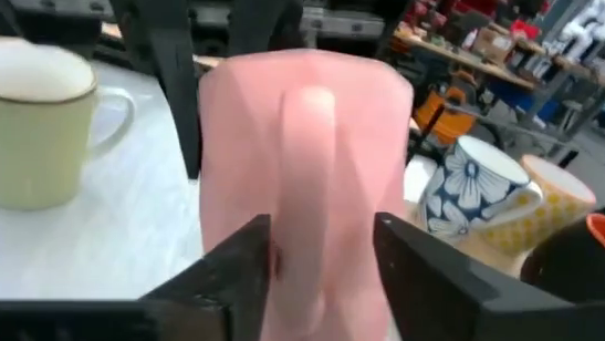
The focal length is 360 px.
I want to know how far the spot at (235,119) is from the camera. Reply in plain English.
The depth of the spot at (235,119) is 0.116 metres.
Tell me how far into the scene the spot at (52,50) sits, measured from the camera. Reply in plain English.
The distance from the camera to the spot at (52,50) comes out to 0.289 metres.
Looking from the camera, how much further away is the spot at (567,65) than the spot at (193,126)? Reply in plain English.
The spot at (567,65) sits deeper in the scene than the spot at (193,126), by 2.666 metres.
